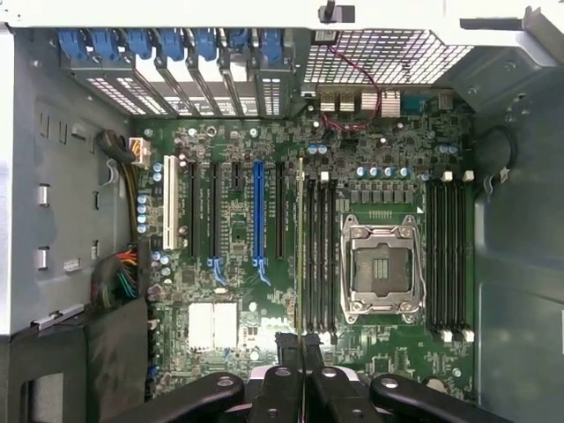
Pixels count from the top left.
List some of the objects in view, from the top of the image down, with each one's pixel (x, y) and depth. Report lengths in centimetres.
- blue plastic latch: [204, 39], 20.6 cm
- blue plastic latch: [171, 39], 20.5 cm
- blue plastic latch: [238, 39], 21.1 cm
- blue plastic latch: [138, 40], 20.7 cm
- blue plastic latch: [71, 41], 20.7 cm
- blue plastic latch: [105, 44], 20.8 cm
- blue plastic latch: [271, 46], 21.1 cm
- red wire: [328, 122], 32.6 cm
- white rectangular connector: [140, 147], 30.5 cm
- black memory slot: [192, 169], 32.3 cm
- black expansion slot: [237, 175], 32.5 cm
- black memory slot: [215, 189], 32.6 cm
- white rectangular connector: [171, 195], 31.5 cm
- black memory slot: [280, 205], 32.5 cm
- black memory slot: [462, 214], 32.8 cm
- green motherboard: [257, 231], 32.1 cm
- blue expansion slot: [259, 262], 31.6 cm
- black memory slot: [320, 293], 32.7 cm
- black memory slot: [309, 306], 32.6 cm

